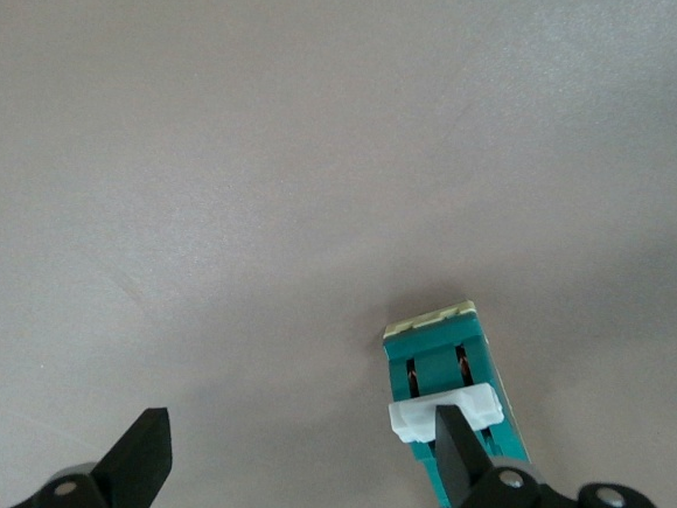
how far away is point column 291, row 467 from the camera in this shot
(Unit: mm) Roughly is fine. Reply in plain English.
Point column 291, row 467 appears at a camera distance of 250 millimetres.
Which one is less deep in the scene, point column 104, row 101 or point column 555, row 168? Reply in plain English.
Of point column 104, row 101 and point column 555, row 168, the shallower in depth is point column 555, row 168.
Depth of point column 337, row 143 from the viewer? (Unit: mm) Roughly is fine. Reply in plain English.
The distance between the lens and point column 337, row 143 is 218 millimetres.
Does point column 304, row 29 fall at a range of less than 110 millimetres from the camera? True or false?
False.
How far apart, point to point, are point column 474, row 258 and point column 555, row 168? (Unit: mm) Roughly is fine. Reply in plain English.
From point column 474, row 258 to point column 555, row 168 it is 53 millimetres.
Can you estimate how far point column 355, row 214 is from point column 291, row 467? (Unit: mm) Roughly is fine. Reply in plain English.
Point column 291, row 467 and point column 355, row 214 sit about 145 millimetres from each other.
